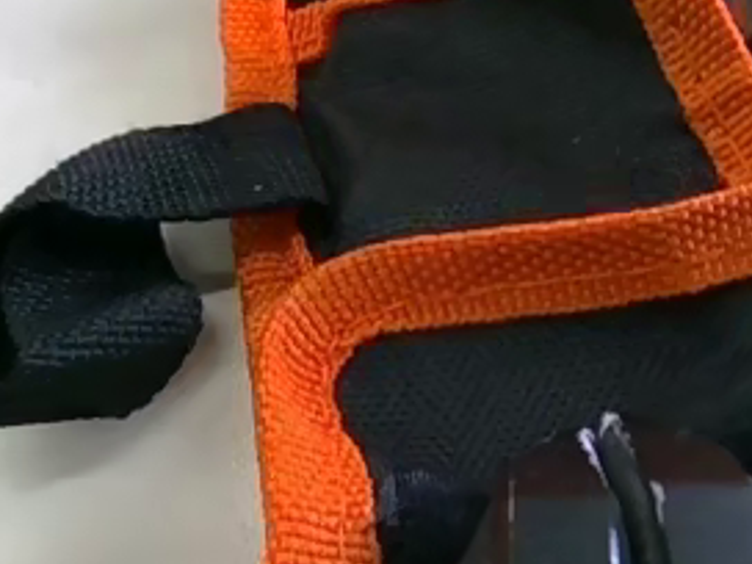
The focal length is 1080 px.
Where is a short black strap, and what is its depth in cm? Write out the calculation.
Position in the image: (70, 319)
Edge pixels: (37, 184), (192, 338)
Apparent span = √((192 − 37)² + (338 − 184)²) = 218 px
Actual span ≈ 2.2 cm
Depth = focal length × actual span / apparent span = 1080 × 2.2 / 218 = 10.9 cm
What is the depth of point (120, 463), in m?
0.113
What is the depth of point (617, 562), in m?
0.069
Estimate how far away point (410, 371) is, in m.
0.112
